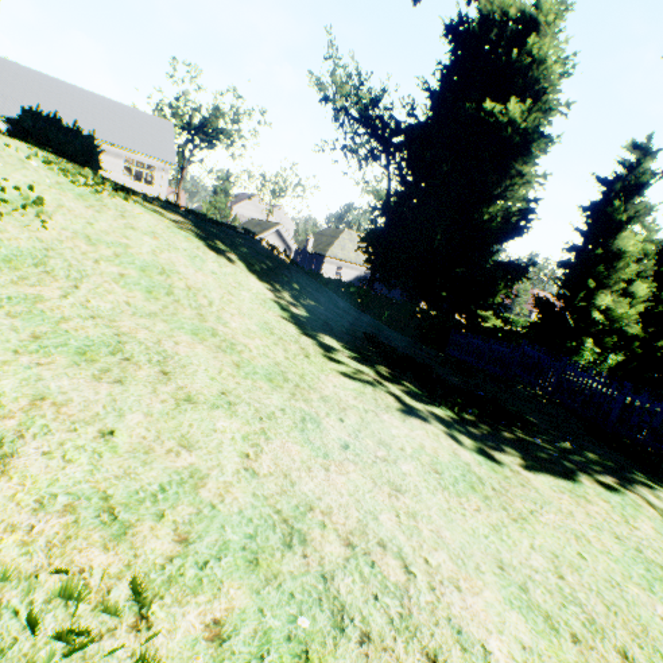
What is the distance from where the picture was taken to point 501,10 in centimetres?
3070

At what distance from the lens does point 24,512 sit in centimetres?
168

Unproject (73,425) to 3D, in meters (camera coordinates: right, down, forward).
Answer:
(-1.35, 0.50, 2.26)

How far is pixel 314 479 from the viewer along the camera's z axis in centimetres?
262

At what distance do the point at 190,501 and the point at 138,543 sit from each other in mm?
347

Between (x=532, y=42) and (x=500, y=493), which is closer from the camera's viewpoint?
(x=500, y=493)

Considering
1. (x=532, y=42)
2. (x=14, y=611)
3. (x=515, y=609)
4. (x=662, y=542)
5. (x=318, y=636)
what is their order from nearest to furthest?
(x=14, y=611) → (x=318, y=636) → (x=515, y=609) → (x=662, y=542) → (x=532, y=42)

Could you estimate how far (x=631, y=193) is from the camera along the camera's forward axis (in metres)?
29.9

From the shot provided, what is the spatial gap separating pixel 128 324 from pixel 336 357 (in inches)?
98.6

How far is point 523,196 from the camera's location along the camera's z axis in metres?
31.0

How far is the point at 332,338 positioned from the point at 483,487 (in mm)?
3475

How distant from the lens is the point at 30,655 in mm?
1218

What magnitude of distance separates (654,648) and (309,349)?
4081 mm

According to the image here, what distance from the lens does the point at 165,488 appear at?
6.80 ft

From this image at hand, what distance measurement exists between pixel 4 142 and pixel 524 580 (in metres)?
8.63

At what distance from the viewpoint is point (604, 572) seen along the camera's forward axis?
2.76 m

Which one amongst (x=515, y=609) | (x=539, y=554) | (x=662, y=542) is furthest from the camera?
(x=662, y=542)

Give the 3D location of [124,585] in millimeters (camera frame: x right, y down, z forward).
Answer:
(-757, 934, 1529)

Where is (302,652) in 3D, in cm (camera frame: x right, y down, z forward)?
(-10, 116, 147)

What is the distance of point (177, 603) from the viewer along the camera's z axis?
1530mm

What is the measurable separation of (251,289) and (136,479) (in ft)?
16.1

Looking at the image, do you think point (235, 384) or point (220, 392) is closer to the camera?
point (220, 392)

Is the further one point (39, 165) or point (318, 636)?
point (39, 165)
